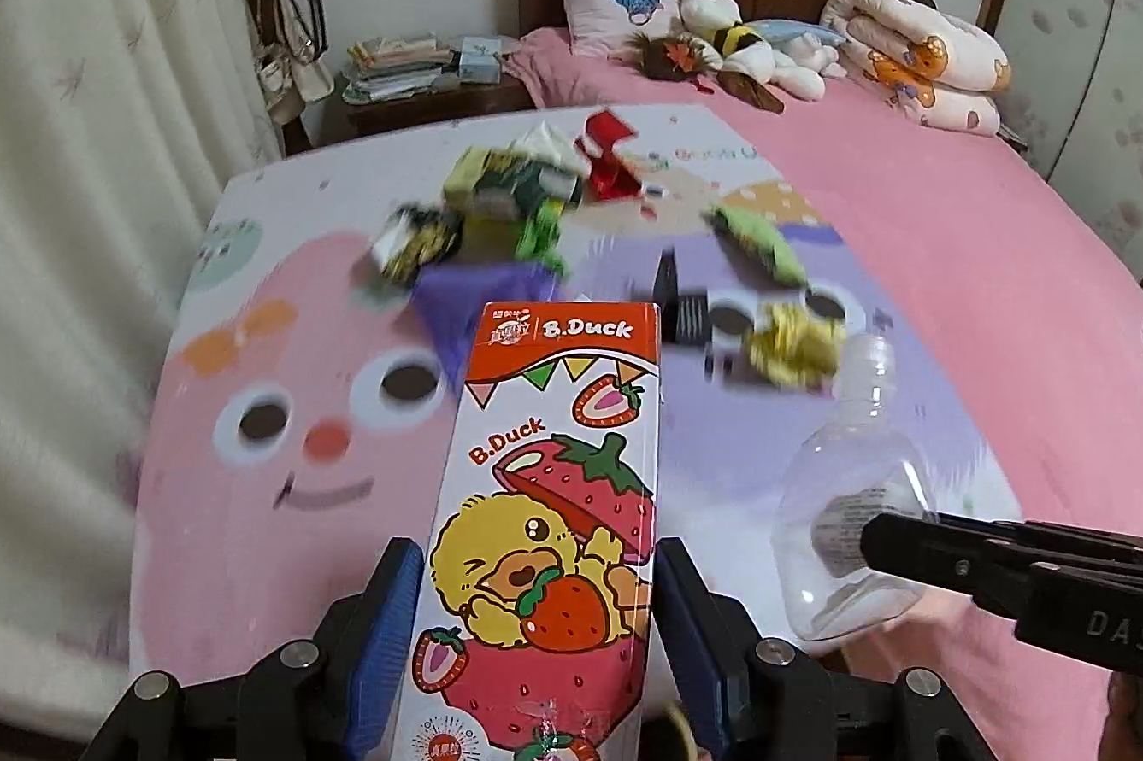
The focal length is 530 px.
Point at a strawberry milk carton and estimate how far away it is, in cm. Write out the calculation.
Pixel: (546, 548)
Opposite edges: (429, 544), (652, 583)
Size in pixels = sqrt((652 - 429)**2 + (583 - 544)**2) = 226 px
Actual size ~ 4.8 cm
Distance from the camera = focal length * actual size / size in pixels = 530 * 4.8 / 226 = 11.3 cm
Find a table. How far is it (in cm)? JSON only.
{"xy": [256, 523], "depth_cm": 30.0}
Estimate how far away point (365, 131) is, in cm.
113.3
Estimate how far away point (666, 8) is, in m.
1.070
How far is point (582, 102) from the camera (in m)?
1.008
